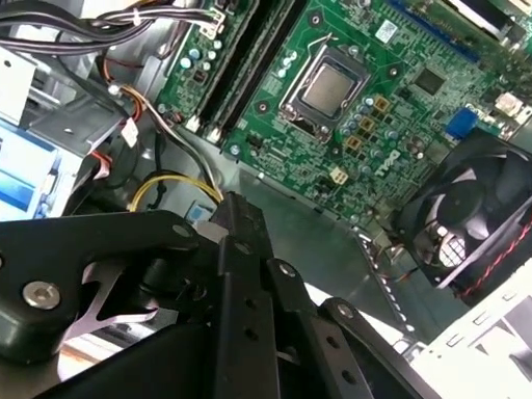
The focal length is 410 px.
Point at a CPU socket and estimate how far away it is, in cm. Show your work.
Position in the image: (331, 78)
Edge pixels: (299, 75), (347, 106)
Apparent span = √((347 - 299)² + (106 - 75)²) = 57 px
Actual span ≈ 4.7 cm
Distance from the camera = focal length · actual span / apparent span = 410 · 4.7 / 57 = 33.8 cm
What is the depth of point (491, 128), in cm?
31.8
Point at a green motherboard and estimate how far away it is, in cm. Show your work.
Position in the image: (344, 99)
Edge pixels: (157, 102), (523, 122)
Apparent span = √((523 - 157)² + (122 - 102)²) = 367 px
Actual span ≈ 28.4 cm
Distance from the camera = focal length · actual span / apparent span = 410 · 28.4 / 367 = 31.7 cm
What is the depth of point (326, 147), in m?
0.358
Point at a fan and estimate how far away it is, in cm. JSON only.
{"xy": [466, 215], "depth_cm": 26.6}
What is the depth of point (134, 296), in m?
0.112
